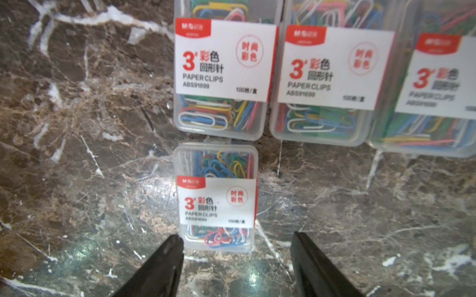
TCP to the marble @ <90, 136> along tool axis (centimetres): 5.2
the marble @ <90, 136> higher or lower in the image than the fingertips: higher
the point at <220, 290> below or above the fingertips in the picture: below
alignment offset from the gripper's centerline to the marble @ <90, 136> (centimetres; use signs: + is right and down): [-11.2, -3.9]
